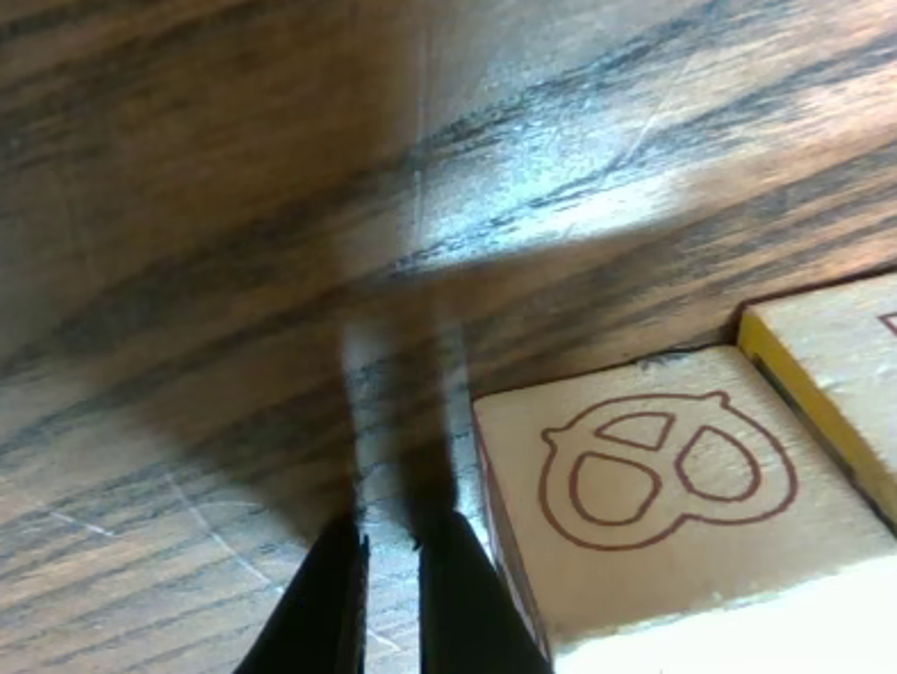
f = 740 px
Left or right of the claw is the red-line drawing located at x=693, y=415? right
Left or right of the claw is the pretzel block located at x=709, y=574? right
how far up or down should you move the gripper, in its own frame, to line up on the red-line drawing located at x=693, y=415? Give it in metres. up: 0.028 m
